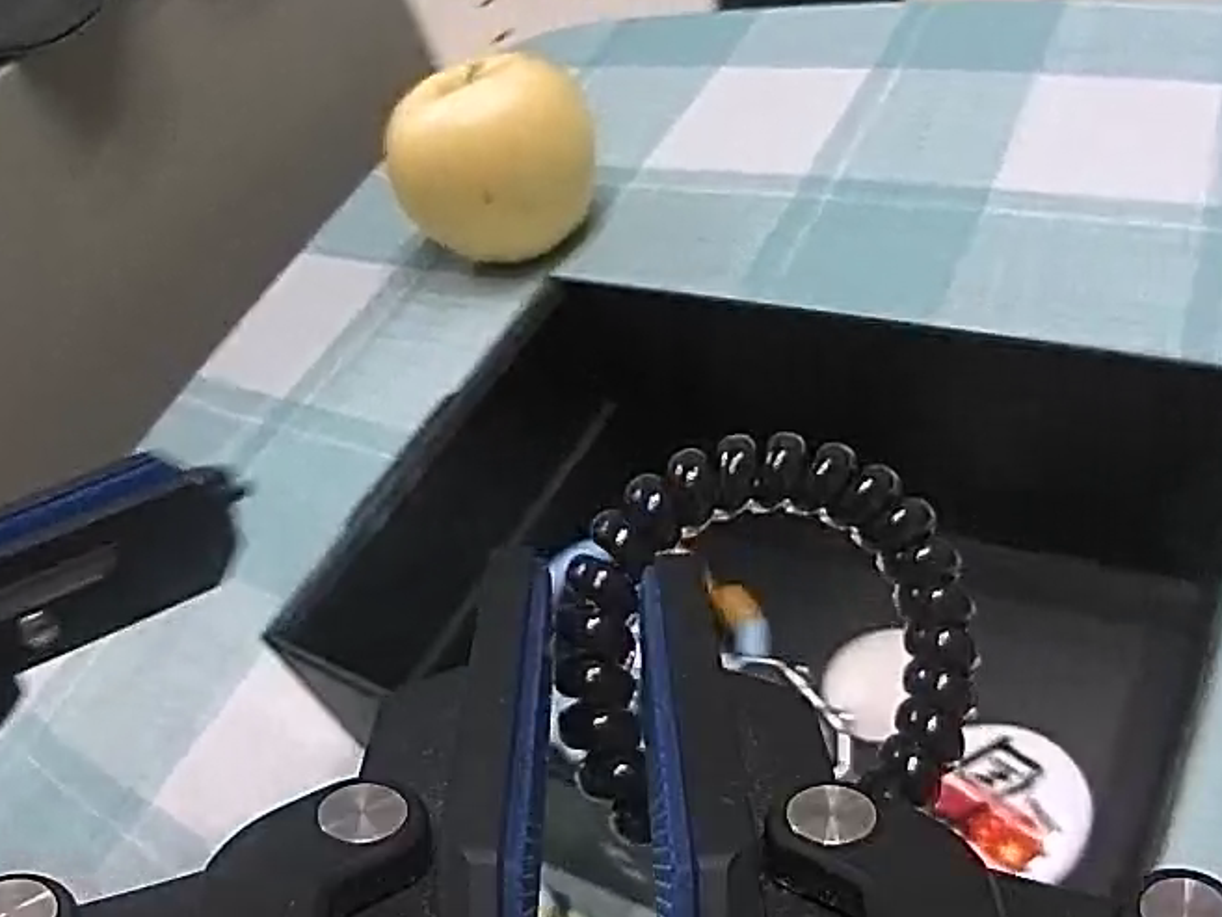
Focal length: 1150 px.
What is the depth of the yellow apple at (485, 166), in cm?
40.3
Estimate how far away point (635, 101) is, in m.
0.50
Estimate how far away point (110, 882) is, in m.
0.26
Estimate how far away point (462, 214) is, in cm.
39.6
